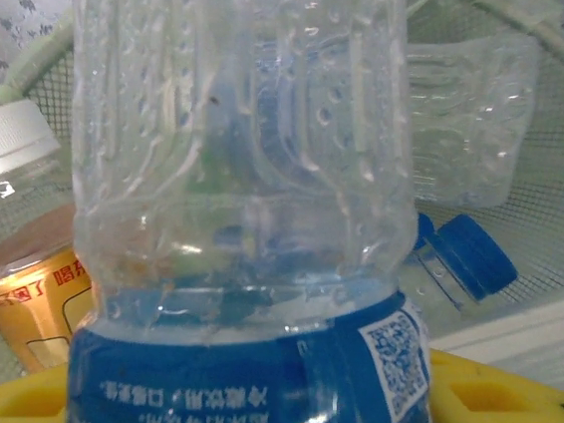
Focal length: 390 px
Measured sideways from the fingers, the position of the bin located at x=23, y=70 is 9.0 cm left.
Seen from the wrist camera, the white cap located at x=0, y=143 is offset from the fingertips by 8.7 cm left.
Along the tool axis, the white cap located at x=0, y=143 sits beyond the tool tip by 5.7 cm.
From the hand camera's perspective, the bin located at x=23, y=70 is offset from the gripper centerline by 5.9 cm up.
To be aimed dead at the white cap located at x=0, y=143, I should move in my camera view up.
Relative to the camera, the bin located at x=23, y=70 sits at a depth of 14.6 cm.
